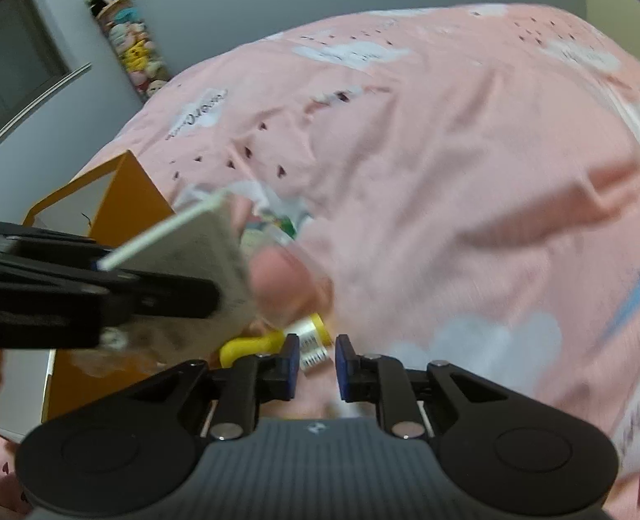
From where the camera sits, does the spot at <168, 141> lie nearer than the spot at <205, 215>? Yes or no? No
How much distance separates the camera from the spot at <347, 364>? Close to 102 millimetres.
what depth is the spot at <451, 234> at About 160 millimetres from the camera.
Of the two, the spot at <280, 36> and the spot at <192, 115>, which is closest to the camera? I'd say the spot at <192, 115>.
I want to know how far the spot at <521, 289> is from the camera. That's 139 millimetres.
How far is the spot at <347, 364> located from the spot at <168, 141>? Roughly 614 millimetres.
